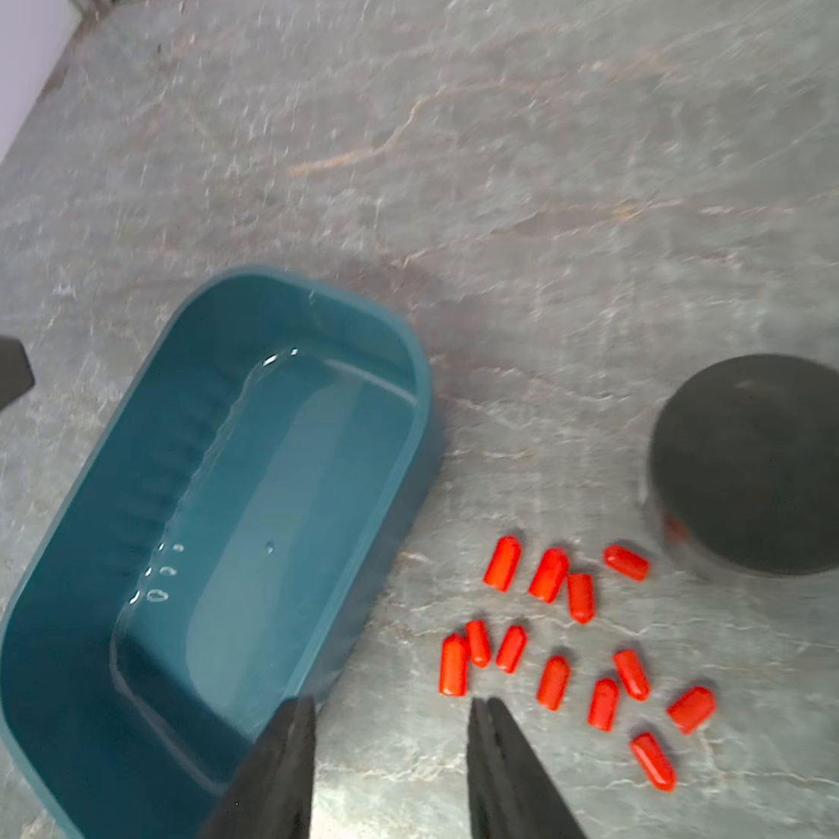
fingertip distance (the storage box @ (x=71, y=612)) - 25 centimeters
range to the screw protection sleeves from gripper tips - 15 centimeters
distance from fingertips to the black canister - 15 centimeters
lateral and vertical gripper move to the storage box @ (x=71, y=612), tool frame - 17 centimeters to the left, 11 centimeters down
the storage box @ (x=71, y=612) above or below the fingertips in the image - above
